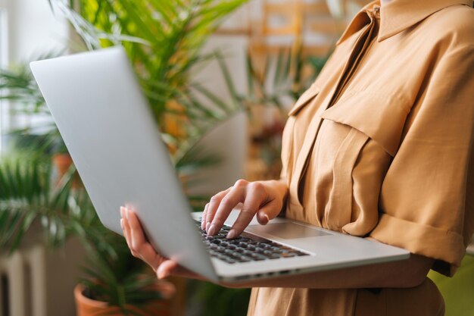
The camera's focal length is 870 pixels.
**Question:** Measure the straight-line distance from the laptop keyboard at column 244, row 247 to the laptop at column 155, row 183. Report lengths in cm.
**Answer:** About 15 centimeters apart.

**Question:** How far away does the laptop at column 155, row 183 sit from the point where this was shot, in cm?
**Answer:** Approximately 80 centimeters.

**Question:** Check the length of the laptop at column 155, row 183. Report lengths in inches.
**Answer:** Maybe 16 inches.

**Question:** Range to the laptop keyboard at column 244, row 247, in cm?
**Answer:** Maybe 90 centimeters.

